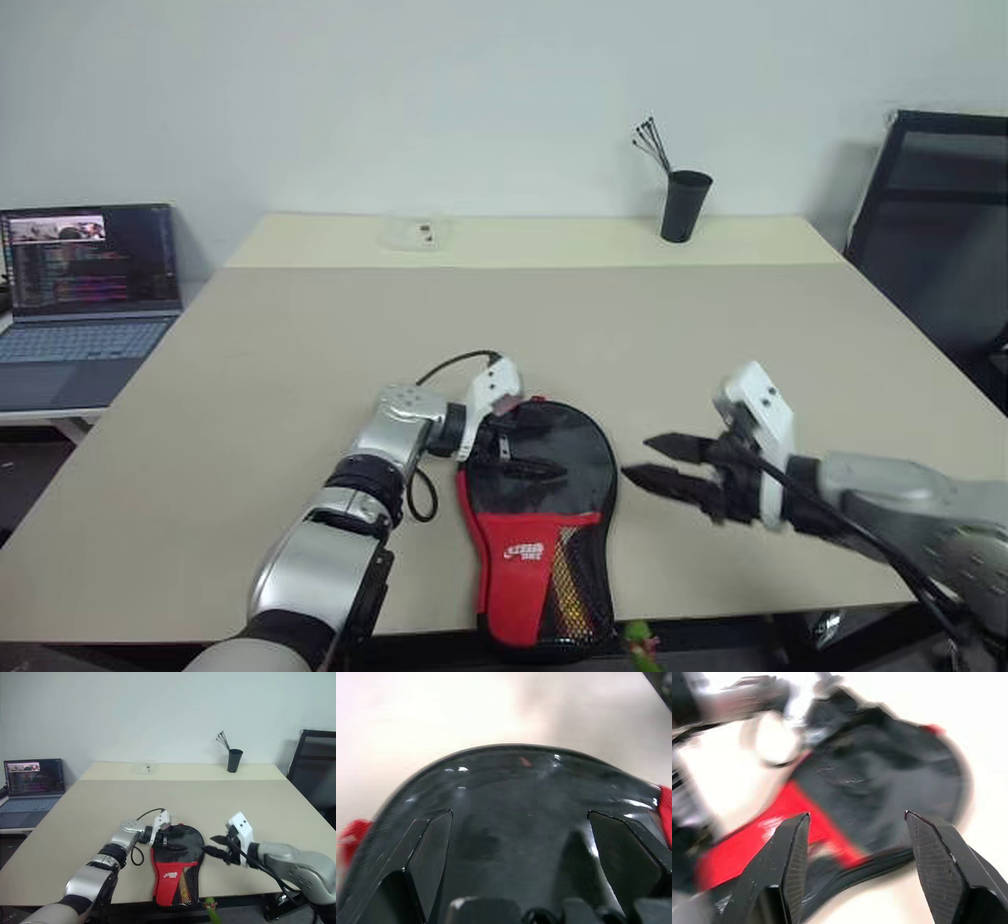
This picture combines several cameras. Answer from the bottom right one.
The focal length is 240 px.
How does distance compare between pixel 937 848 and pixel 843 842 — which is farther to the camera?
pixel 843 842

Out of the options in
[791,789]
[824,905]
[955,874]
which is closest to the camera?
[955,874]

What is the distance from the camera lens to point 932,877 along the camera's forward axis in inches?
3.20

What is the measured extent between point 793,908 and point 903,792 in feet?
0.65

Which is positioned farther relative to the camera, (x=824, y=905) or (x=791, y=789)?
(x=791, y=789)

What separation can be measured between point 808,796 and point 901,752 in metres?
0.12

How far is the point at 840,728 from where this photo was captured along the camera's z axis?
29.3cm

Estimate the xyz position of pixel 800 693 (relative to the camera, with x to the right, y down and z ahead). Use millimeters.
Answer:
(-47, -129, 294)

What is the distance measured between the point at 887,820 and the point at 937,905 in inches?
6.09

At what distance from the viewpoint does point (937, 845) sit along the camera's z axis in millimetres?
77

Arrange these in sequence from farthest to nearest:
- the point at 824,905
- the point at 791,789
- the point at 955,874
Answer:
1. the point at 791,789
2. the point at 824,905
3. the point at 955,874

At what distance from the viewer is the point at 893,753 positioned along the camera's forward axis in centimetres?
27.3

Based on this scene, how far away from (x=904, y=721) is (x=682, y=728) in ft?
0.83

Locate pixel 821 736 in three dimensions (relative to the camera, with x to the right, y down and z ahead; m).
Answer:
(-0.022, -0.075, 0.293)

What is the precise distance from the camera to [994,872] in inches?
2.61

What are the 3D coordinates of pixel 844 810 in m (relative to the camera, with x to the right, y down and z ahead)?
(0.005, 0.013, 0.249)

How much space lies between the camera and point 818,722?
300 millimetres

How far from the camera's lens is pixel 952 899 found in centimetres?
6.8

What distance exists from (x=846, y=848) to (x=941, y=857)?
15.6 cm

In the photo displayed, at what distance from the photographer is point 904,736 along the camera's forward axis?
27.9cm

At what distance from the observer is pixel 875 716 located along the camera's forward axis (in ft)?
0.98

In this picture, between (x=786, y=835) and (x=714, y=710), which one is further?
(x=714, y=710)

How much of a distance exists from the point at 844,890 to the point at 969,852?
163 mm
